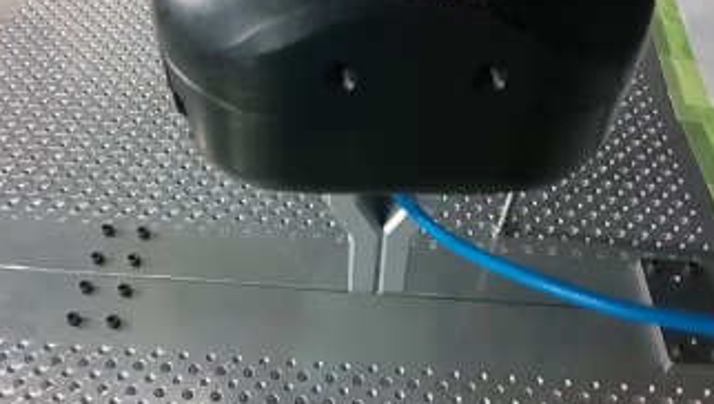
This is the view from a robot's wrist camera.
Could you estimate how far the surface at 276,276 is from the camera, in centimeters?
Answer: 54.3cm
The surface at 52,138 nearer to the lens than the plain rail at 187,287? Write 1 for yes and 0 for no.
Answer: 0
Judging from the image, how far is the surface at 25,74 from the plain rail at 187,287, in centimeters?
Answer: 34.6cm
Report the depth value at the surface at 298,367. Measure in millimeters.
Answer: 485mm
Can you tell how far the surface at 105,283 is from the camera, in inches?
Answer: 20.8in
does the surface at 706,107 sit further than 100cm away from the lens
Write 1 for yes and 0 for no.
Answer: 0
